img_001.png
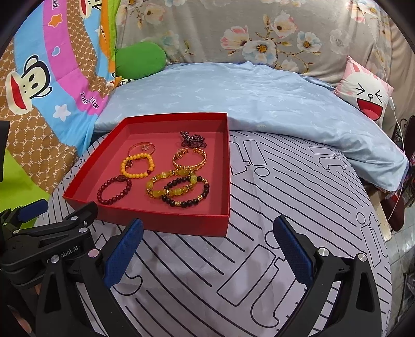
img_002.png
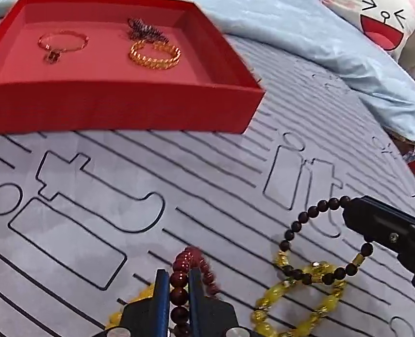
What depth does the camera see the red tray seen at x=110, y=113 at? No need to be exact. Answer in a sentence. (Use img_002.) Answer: The z-distance from the camera to the red tray seen at x=110, y=113 is 215 millimetres.
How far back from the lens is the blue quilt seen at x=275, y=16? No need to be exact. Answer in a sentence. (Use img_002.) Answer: The distance between the lens and the blue quilt seen at x=275, y=16 is 537 millimetres.
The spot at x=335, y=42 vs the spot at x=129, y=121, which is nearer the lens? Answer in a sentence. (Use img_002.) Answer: Weighing the spot at x=335, y=42 against the spot at x=129, y=121 for camera distance, the nearer is the spot at x=129, y=121.
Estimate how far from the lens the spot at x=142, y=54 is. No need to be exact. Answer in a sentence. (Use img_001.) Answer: The spot at x=142, y=54 lies at roughly 702 millimetres from the camera.
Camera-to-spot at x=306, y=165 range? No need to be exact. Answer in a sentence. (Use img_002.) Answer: The spot at x=306, y=165 has a depth from the camera of 284 millimetres.
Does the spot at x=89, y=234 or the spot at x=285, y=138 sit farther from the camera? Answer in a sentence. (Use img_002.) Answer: Comparing the spot at x=285, y=138 and the spot at x=89, y=234, the more distant object is the spot at x=285, y=138.
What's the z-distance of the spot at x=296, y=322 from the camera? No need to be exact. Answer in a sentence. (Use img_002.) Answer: From the lens, the spot at x=296, y=322 is about 174 millimetres away.
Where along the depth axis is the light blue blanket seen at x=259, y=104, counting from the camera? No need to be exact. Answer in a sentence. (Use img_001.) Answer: The light blue blanket seen at x=259, y=104 sits 387 millimetres from the camera.
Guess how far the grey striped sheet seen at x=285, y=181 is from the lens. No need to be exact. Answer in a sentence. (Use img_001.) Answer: The camera's distance to the grey striped sheet seen at x=285, y=181 comes out to 237 millimetres.
